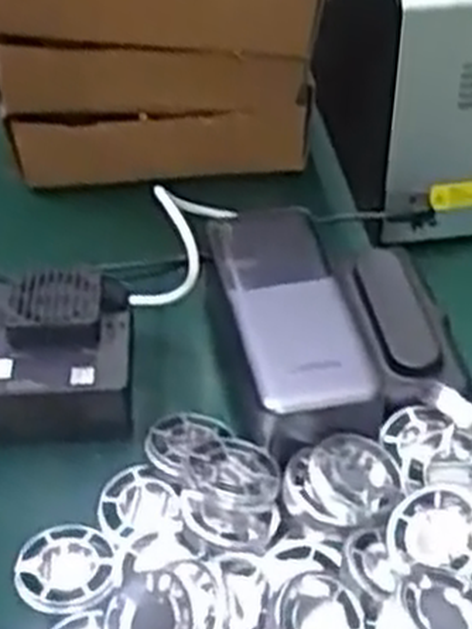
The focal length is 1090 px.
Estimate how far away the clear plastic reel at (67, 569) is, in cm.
43.1
